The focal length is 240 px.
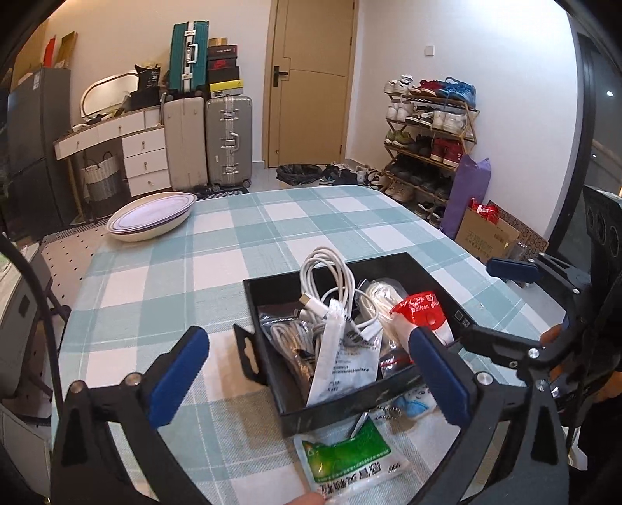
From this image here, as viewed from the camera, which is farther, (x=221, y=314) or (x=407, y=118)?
(x=407, y=118)

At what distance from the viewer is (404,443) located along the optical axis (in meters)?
0.15

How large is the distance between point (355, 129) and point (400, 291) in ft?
8.39

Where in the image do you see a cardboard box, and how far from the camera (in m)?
[488,231], 0.976 m

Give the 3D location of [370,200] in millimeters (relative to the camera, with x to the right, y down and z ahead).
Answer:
(153, -145, 572)

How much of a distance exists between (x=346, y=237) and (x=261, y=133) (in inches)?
81.67

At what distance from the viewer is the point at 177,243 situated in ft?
1.18

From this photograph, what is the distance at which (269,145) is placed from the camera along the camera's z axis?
216.0 centimetres

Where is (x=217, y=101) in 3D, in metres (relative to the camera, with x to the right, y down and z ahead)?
(-0.646, -1.108, 1.328)

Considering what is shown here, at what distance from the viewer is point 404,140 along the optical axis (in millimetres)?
1488

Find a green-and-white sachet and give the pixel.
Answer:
(350, 462)

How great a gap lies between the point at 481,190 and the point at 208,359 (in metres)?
1.56

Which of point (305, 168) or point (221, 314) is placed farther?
point (305, 168)

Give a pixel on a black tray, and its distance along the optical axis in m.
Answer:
(272, 286), 0.207 m

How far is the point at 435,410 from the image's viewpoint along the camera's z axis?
0.17 meters

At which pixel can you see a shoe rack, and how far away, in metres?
[428,136], 1.380 metres

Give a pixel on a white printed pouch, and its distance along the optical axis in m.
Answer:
(344, 361), 0.153 m

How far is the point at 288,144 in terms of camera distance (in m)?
2.23

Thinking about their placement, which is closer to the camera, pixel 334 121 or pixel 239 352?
pixel 239 352

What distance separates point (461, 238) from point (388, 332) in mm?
1263

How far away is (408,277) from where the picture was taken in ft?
0.81

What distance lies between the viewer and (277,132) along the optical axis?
2.10 m

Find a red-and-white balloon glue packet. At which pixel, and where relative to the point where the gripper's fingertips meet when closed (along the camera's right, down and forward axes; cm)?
(422, 311), offset (9.7, 1.1, 5.4)
